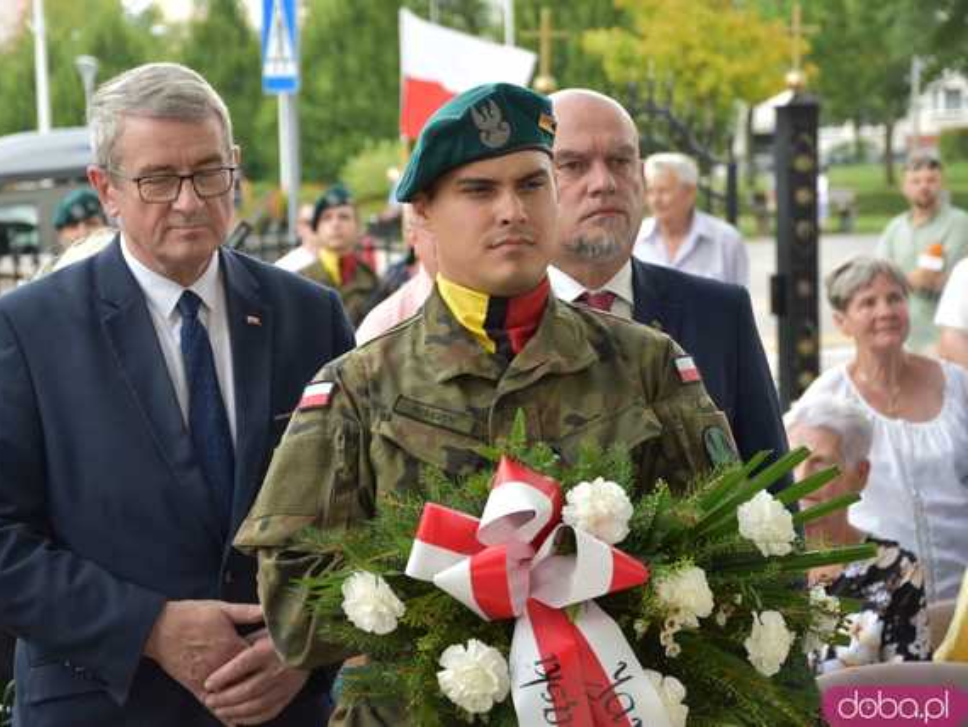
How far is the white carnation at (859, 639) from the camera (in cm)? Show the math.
Opposite edges: (859, 613), (859, 666)
Real span: about 13.2 cm
Span in the image = 666 - 613 = 53 px
Focal length: about 1960 px
Depth = focal length * real span / span in the image = 1960 * 13.2 / 53 = 488.2 cm
